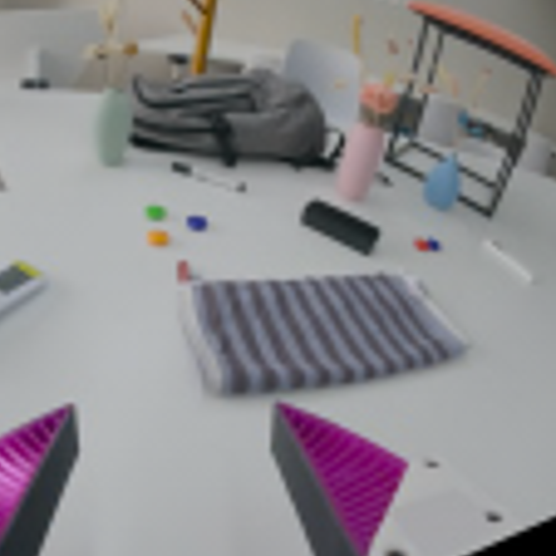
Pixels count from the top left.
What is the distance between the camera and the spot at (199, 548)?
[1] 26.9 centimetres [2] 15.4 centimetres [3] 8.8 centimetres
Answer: [1] 26.9 centimetres
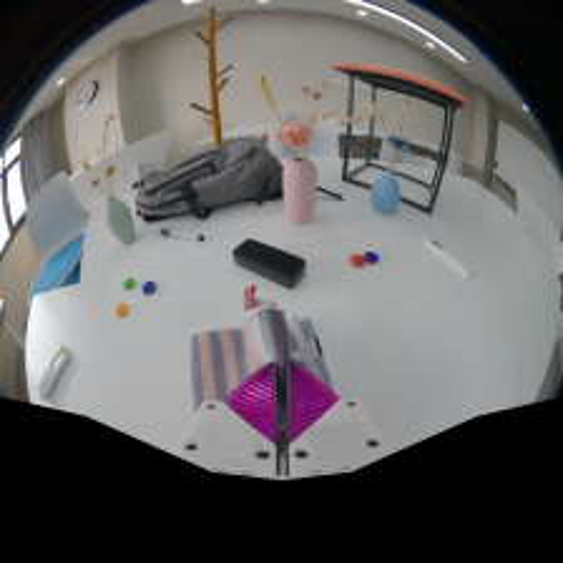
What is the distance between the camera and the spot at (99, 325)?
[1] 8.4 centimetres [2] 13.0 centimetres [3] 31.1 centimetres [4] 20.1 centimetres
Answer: [3] 31.1 centimetres
